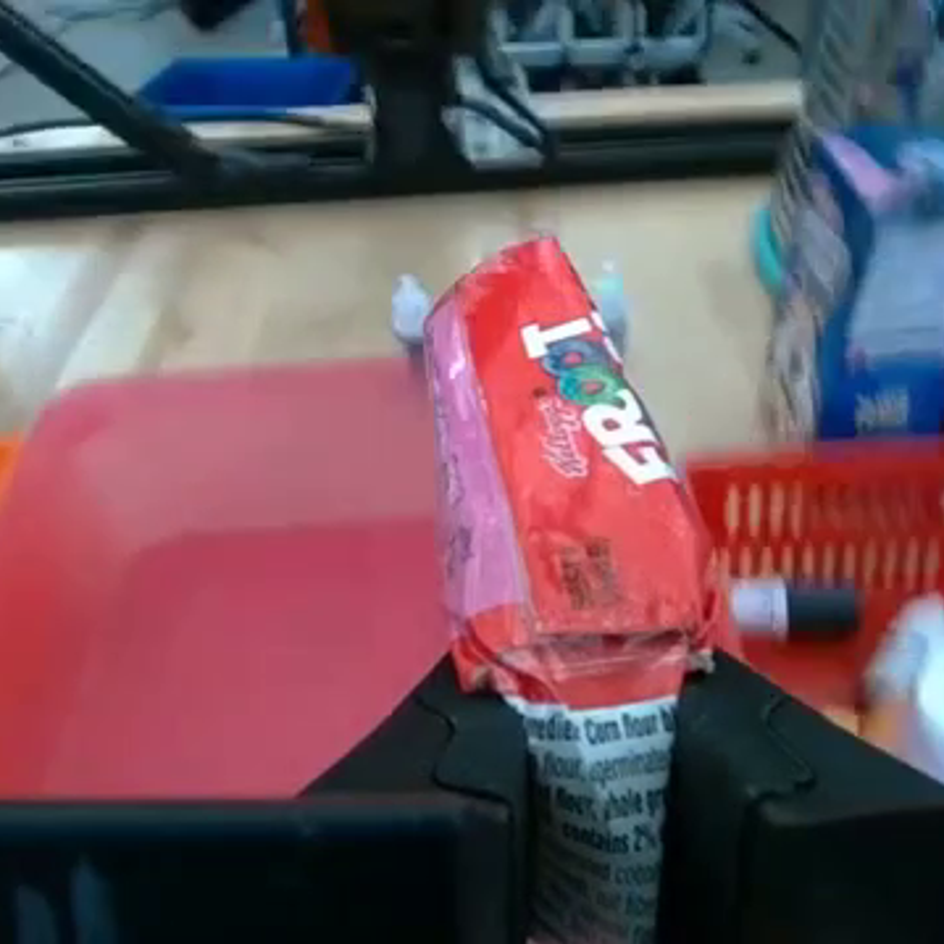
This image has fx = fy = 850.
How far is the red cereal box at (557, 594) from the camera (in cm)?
8.0
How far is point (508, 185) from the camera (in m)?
0.556
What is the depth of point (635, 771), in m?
0.072
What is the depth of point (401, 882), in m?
0.035
